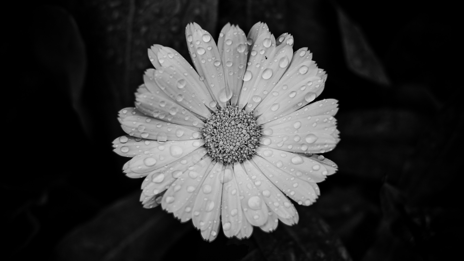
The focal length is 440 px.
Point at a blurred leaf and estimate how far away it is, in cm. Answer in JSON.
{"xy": [360, 52], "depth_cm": 12.5}
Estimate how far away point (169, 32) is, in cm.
10.9
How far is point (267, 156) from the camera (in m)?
0.103
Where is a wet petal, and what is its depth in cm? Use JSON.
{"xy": [257, 62], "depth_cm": 9.5}
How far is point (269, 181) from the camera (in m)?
0.099
